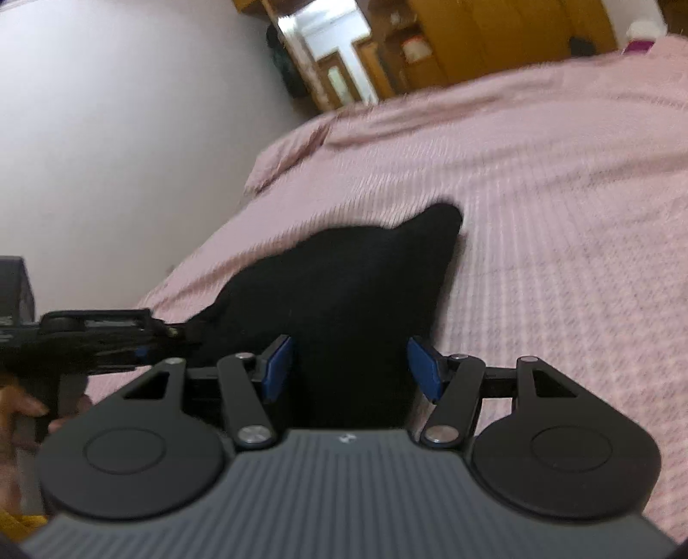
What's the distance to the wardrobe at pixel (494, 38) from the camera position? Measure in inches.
Approximately 72.3 in.
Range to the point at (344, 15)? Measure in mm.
It's roughly 2574 mm from the lens.
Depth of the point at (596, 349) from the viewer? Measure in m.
Looks like 0.138 m.
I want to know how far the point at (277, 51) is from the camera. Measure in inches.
Maybe 91.7 in.
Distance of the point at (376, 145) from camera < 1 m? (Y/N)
Y
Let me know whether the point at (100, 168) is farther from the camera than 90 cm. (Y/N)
Y
